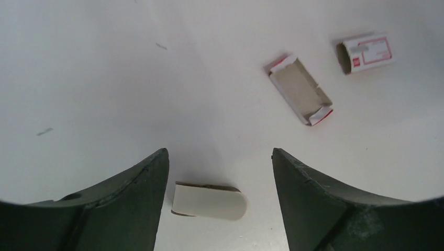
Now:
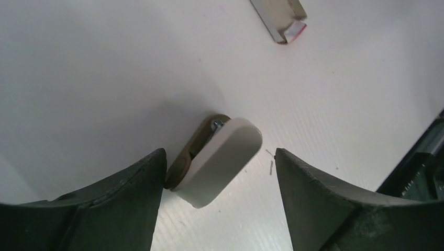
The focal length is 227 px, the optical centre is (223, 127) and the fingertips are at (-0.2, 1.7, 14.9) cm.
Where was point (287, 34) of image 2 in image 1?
[312, 118]
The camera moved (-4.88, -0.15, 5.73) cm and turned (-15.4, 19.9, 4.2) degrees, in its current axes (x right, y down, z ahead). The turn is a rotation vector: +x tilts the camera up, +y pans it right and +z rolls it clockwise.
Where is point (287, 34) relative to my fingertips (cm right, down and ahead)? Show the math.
In image 1: (312, 118)
Lens distortion: small
With the camera's turn undone = (312, 118) rotated by (15.4, -19.9, -4.2) degrees = (228, 53)
Shift in x = 228 - 287 = -59 px
Pixels from centre = 228 - 223 = 5 px
Depth = (focal length × move right - pixels from centre × move ahead) / shift = (227 × (-4.88) - 5 × 5.73) / (-59) = (-1107.76 - 28.65) / (-59) = -1136.41 / (-59) = 19.3 cm
Right of the camera = (x - centre x) × depth / focal length = (287 - 223) × 19.3 / 227 = 5.4 cm
Down from the camera = (y - centre y) × depth / focal length = (34 - 127) × 19.3 / 227 = -7.9 cm
Offset = (right, down, depth) - fingertips = (5.4, -7.9, 19.3) - (-0.2, 1.7, 14.9) = (5.6, -9.6, 4.4) cm
Would the fingertips close on that exact spot? no
